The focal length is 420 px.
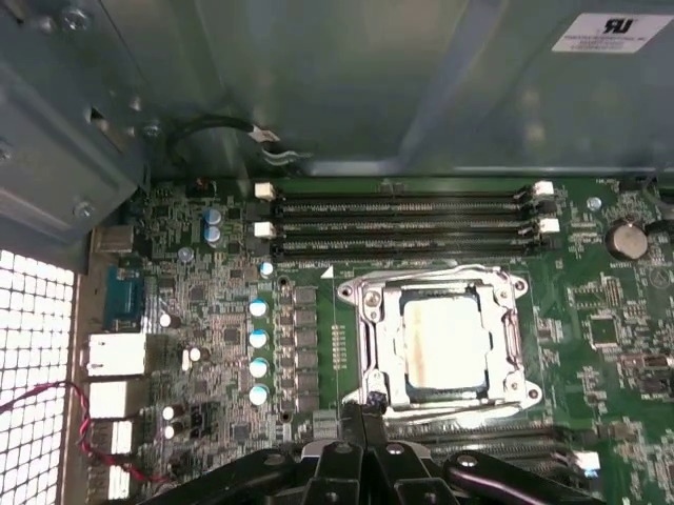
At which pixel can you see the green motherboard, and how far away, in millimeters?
(211,317), 211 millimeters

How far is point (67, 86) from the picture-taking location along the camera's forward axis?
4.74 inches

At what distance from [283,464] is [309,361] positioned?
0.340 feet

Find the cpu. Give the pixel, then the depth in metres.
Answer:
[442, 339], 0.210 metres

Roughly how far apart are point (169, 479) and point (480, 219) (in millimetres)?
201

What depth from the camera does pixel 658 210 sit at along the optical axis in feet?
0.803

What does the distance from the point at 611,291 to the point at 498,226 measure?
0.243ft

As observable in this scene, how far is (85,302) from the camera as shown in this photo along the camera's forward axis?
178 mm

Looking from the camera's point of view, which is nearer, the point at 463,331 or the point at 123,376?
the point at 123,376

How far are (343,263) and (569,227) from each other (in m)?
0.132

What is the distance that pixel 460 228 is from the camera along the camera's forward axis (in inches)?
9.02

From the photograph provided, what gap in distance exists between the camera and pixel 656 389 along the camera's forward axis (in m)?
0.222

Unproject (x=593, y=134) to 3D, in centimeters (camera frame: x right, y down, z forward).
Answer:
(12.4, -6.0, 19.8)

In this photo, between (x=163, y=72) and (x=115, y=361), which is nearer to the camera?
(x=163, y=72)

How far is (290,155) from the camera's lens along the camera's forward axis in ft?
0.679

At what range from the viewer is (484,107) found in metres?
0.173

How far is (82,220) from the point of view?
0.152 meters

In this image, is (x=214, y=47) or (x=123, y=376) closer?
(x=214, y=47)

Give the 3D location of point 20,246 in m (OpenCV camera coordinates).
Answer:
(-0.107, -0.004, 0.140)
